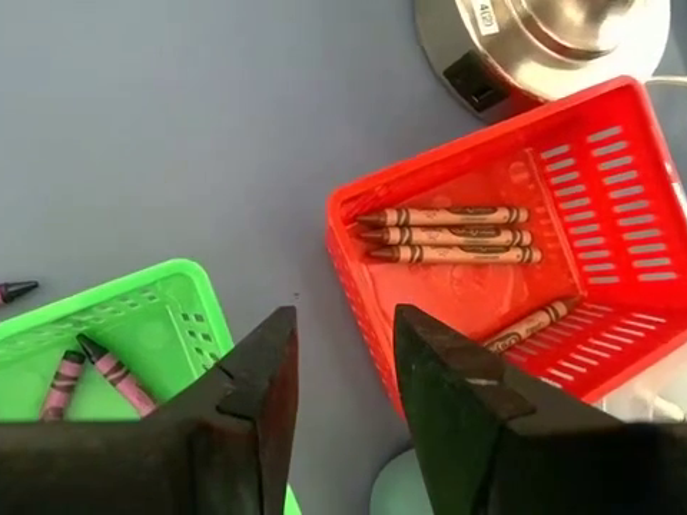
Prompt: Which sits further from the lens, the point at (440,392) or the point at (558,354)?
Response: The point at (558,354).

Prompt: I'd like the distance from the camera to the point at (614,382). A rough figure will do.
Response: 19 centimetres.

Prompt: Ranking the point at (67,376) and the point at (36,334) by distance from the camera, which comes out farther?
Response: The point at (67,376).

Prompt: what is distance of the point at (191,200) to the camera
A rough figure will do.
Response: 20 centimetres.

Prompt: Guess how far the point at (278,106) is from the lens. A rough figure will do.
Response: 21 centimetres.

